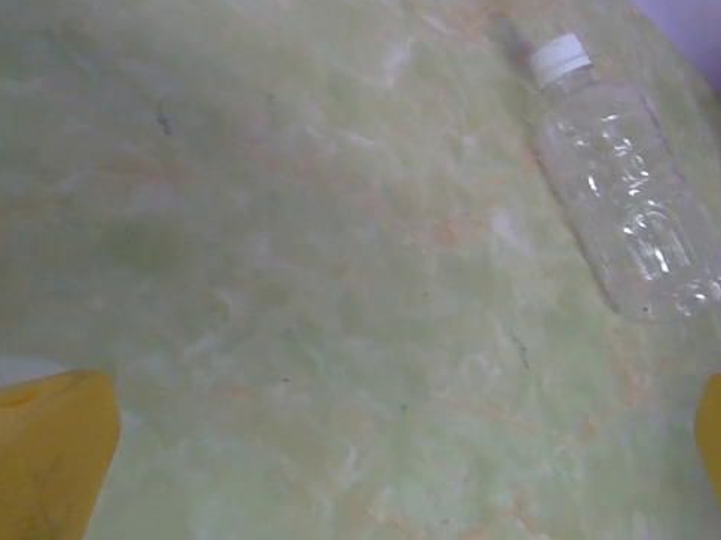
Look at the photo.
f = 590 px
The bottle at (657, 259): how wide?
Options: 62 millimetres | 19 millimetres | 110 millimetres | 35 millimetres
62 millimetres
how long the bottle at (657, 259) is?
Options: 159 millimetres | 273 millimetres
159 millimetres
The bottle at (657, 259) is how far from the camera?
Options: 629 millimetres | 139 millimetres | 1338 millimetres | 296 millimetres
296 millimetres
